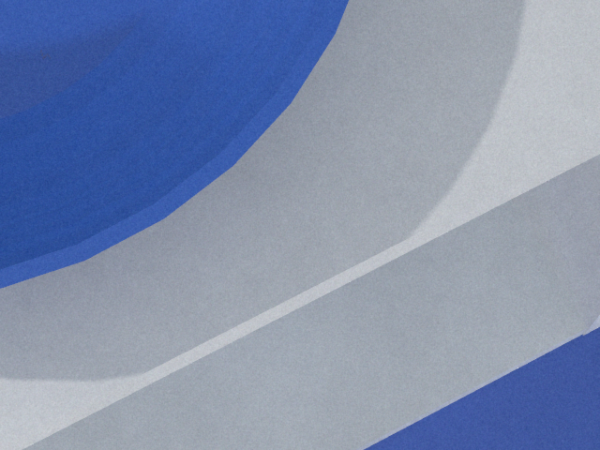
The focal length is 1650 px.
- the surface at (413, 334) distance to camera: 55 cm
- the surface at (376, 277) or the surface at (0, 180) in front: The surface at (0, 180)
- Distance (the surface at (543, 306), the surface at (0, 180)): 30 cm
- the surface at (237, 361) camera distance: 55 cm
- measured depth of the surface at (513, 234): 56 cm
- which nearer the surface at (13, 420) vs the surface at (543, 306): The surface at (13, 420)
- point-to-point distance the surface at (237, 361)–the surface at (376, 277): 5 cm
- the surface at (13, 420) to the surface at (413, 334) straight line: 28 cm
